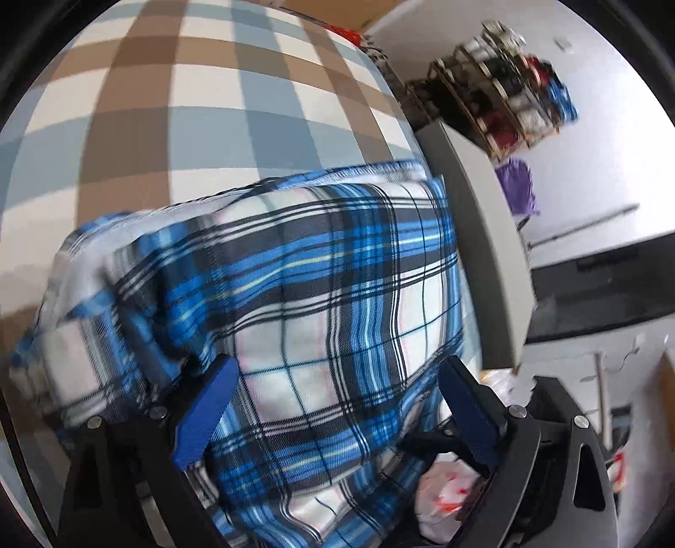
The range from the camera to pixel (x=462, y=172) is 15.7 inches.
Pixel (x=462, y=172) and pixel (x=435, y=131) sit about 3.7 inches from each other.
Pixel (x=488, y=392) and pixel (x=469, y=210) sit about 16.3 inches from each other.
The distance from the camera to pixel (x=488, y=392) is 3.1 inches.
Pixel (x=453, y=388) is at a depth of 3.6 inches.
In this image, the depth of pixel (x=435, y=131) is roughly 15.8 inches.
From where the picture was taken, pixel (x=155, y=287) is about 3.9 inches away.
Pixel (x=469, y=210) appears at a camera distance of 16.1 inches.
